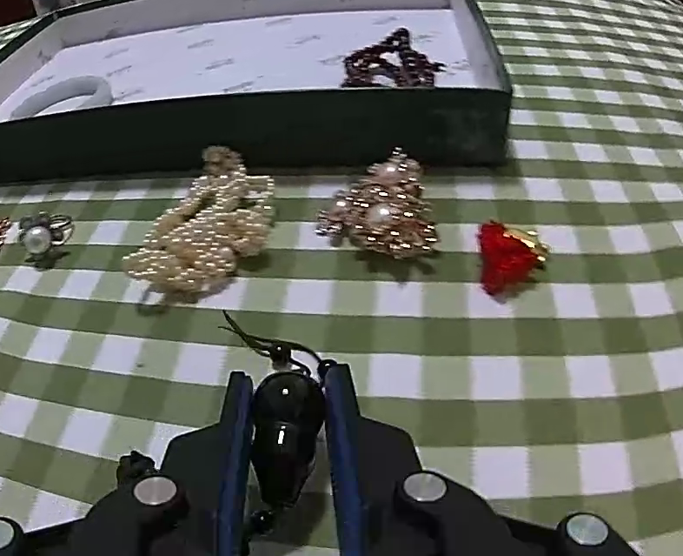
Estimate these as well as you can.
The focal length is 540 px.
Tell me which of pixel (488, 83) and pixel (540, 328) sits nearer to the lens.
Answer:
pixel (540, 328)
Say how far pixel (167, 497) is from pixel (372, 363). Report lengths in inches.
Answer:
roughly 3.4 in
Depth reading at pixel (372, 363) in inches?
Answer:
roughly 5.9 in
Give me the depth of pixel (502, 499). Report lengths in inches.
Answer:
roughly 4.7 in
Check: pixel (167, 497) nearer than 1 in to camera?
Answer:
nope
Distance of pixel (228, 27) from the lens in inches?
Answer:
roughly 13.8 in
